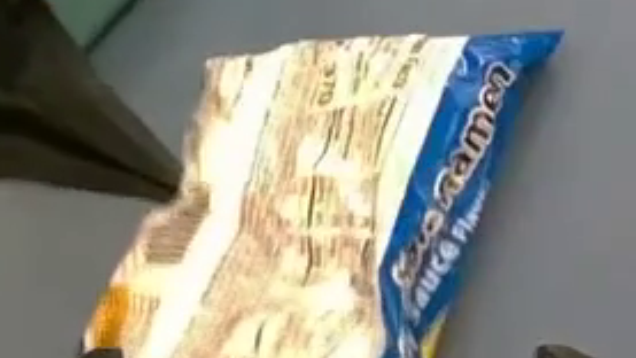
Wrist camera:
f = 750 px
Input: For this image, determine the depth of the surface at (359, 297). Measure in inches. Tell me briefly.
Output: In this image, the depth of the surface at (359, 297) is roughly 6.9 in.
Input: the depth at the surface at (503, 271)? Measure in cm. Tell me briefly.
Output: The estimated depth of the surface at (503, 271) from the camera is 18.6 cm.
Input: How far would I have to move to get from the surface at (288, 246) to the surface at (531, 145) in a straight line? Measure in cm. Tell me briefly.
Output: The estimated distance from the surface at (531, 145) to the surface at (288, 246) is 6.8 cm.
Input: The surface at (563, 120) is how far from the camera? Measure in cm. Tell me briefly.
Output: The surface at (563, 120) sits 20.0 cm from the camera.
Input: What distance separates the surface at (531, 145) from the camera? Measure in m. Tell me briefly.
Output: In this image, the depth of the surface at (531, 145) is roughly 0.201 m.
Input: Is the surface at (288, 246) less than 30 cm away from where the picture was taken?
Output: yes
